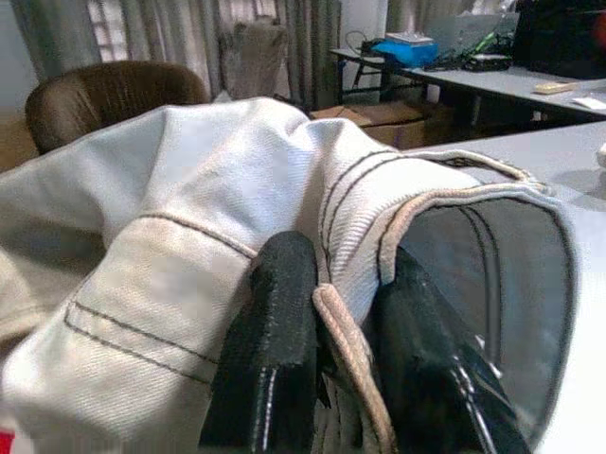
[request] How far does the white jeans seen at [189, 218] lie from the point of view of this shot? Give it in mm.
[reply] 97 millimetres
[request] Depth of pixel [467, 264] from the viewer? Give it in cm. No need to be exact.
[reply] 12 centimetres
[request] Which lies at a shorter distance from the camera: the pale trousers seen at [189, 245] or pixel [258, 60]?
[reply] The pale trousers seen at [189, 245]
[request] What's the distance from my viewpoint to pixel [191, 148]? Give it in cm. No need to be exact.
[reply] 13 centimetres
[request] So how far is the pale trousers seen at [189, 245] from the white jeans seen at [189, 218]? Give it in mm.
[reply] 8 millimetres
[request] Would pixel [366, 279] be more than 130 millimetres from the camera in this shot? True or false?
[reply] False
